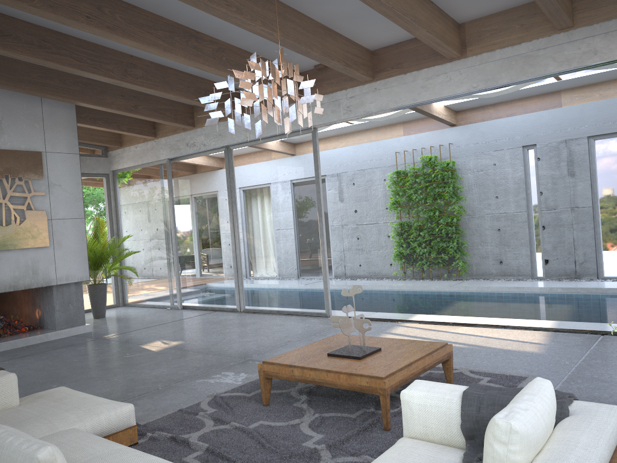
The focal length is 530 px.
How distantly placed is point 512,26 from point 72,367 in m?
6.04

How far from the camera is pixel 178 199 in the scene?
969 centimetres

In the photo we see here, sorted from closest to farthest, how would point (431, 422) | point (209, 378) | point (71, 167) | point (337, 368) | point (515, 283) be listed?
point (431, 422)
point (337, 368)
point (209, 378)
point (71, 167)
point (515, 283)

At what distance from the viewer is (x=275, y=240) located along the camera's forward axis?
8.28m

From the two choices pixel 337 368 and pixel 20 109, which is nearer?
pixel 337 368

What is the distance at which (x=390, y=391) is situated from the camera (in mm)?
3416

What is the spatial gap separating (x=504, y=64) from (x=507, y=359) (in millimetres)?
3177

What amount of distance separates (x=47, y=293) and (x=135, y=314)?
183 cm

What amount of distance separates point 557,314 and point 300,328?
11.0 ft

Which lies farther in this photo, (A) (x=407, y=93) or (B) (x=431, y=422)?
(A) (x=407, y=93)

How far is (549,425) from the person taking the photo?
193 centimetres

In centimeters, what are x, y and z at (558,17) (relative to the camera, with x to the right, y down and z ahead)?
(242, -207, 517)

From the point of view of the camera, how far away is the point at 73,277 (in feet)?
25.9

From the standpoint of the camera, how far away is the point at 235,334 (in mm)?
6941

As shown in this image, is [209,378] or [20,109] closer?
[209,378]

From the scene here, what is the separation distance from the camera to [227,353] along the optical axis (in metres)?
5.92

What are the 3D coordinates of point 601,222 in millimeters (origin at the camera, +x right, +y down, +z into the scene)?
(5065, -151, 9232)

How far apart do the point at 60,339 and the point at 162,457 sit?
505cm

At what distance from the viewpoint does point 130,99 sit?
8083 millimetres

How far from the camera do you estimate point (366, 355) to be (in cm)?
392

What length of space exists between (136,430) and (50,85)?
541 cm

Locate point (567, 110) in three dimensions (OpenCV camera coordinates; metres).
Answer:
(4.55, -2.13, 9.40)

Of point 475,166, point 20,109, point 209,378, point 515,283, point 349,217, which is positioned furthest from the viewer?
point 349,217
